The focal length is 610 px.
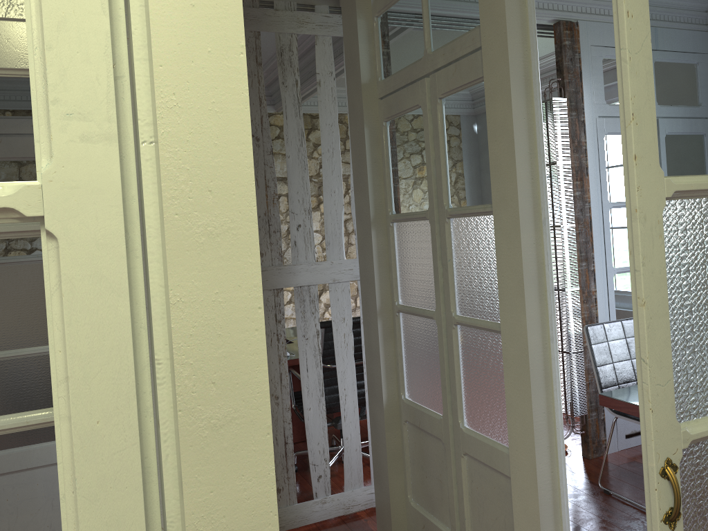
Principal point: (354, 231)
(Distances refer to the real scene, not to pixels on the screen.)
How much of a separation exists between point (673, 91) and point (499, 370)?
54.3 inches

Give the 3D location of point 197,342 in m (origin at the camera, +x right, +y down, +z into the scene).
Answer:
(-0.17, 0.12, 0.65)

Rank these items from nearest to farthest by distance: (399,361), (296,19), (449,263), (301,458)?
(449,263) < (399,361) < (296,19) < (301,458)

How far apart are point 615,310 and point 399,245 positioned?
1.92 m

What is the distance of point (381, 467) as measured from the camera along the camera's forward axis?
302cm

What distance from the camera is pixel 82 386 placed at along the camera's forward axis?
2.10ft

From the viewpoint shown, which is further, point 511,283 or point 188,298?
point 511,283

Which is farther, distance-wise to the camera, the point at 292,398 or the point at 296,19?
the point at 292,398

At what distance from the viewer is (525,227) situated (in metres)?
1.93

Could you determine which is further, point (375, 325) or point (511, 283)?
point (375, 325)

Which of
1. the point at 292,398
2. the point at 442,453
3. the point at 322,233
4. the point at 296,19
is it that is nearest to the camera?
the point at 442,453

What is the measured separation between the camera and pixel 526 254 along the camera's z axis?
1.93m

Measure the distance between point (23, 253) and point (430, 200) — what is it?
181 cm

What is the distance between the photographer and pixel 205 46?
660 millimetres

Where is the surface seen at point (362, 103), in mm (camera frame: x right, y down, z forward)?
(41, -614, 2938)

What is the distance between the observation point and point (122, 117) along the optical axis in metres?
0.69

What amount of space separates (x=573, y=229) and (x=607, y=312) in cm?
61

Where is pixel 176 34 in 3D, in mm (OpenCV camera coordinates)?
(-188, -208, 649)

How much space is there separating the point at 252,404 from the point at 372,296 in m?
2.32

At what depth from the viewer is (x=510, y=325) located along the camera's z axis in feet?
6.56

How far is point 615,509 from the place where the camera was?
10.5 feet

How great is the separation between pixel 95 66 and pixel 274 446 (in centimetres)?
283

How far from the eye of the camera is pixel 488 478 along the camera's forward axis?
2.35 metres
